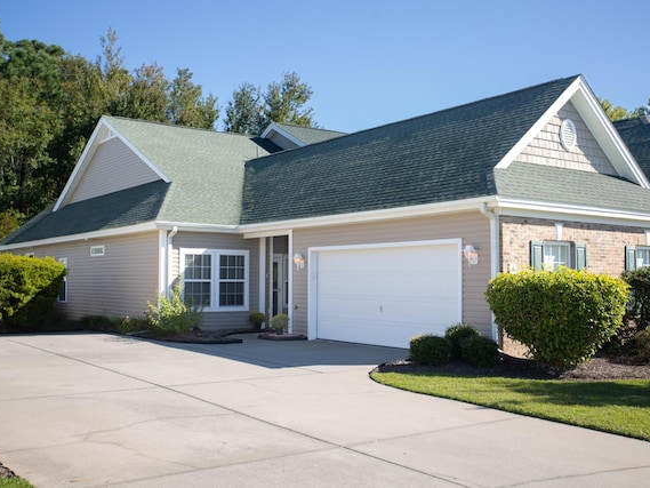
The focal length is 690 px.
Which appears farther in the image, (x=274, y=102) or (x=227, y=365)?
(x=274, y=102)

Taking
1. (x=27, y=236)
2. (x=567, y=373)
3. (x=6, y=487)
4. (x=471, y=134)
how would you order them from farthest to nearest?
(x=27, y=236) → (x=471, y=134) → (x=567, y=373) → (x=6, y=487)

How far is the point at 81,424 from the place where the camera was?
7.94m

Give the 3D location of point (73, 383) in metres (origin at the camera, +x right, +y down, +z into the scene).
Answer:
(-3.93, 2.18, 10.83)

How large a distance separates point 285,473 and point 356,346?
398 inches

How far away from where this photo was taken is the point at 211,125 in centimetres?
4737

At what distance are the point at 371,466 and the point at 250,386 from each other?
14.8ft

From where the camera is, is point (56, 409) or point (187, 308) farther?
point (187, 308)

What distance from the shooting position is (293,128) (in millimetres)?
28448

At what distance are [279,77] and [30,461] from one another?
44.2 meters

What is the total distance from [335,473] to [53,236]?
21.7 meters

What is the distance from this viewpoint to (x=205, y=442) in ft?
23.5

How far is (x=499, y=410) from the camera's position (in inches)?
351

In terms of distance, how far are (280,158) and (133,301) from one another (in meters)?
6.74

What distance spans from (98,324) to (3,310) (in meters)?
2.71

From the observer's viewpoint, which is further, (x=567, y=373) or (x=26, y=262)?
(x=26, y=262)

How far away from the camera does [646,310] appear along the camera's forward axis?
14590 millimetres

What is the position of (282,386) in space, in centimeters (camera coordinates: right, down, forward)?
(-65, 220, 1064)

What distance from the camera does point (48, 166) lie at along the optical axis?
3918 cm

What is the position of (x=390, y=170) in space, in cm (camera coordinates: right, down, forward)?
(160, -179, 1693)

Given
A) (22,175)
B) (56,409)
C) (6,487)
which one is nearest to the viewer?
(6,487)

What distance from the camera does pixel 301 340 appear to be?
17.8 meters

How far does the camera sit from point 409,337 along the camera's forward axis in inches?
596
